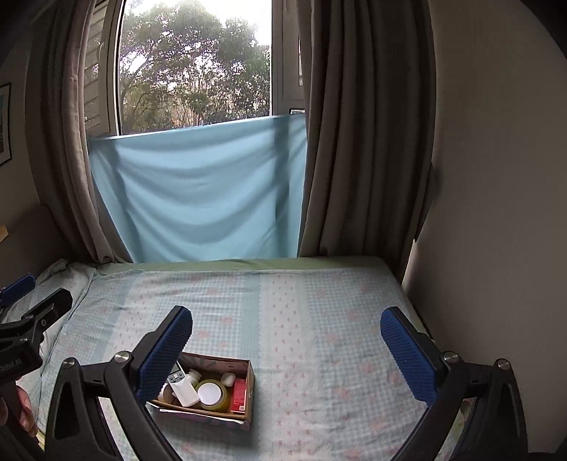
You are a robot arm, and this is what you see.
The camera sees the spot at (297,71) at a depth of 0.842 m.
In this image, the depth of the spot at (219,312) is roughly 0.754 m.
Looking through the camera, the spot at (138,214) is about 1.084 m away.
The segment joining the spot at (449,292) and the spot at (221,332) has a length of 0.892 m.
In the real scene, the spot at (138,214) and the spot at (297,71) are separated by 1.120 m, point to point.
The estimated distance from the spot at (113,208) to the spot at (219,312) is 0.942 m.
